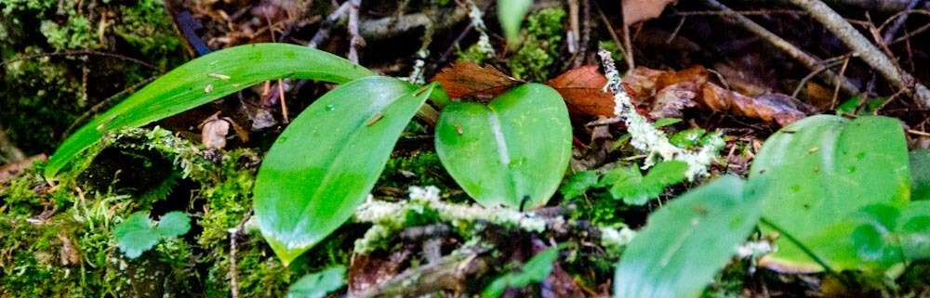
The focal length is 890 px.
1. Estimate the actual length of the broad green leaf at x=207, y=88.
a) 53 cm
b) 32 cm
c) 19 cm
c) 19 cm
2. What is the maximum extent of the white lichen at x=653, y=134?
a) 17 cm
b) 9 cm
b) 9 cm
3. The clintonia borealis plant at x=354, y=136 is how far from the leaf stem at x=804, y=250?
a) 21 cm
b) 11 cm
c) 39 cm
a) 21 cm
4. Estimate how far the broad green leaf at x=207, y=88 lies from the white lichen at x=653, y=134 in the physical scene.
a) 86 cm
b) 13 cm
c) 24 cm
d) 46 cm
c) 24 cm
